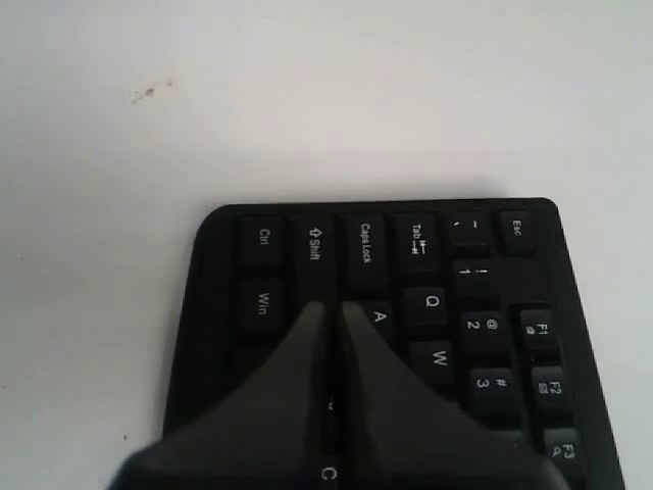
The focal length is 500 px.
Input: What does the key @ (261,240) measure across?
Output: approximately 1.5 cm
